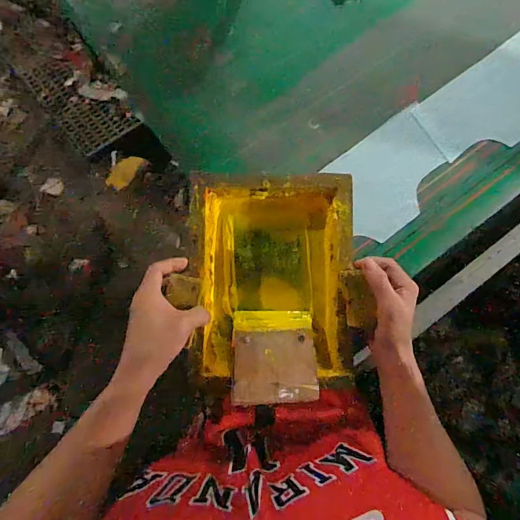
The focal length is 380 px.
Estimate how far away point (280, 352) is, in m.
0.461
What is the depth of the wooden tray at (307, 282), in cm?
48.3
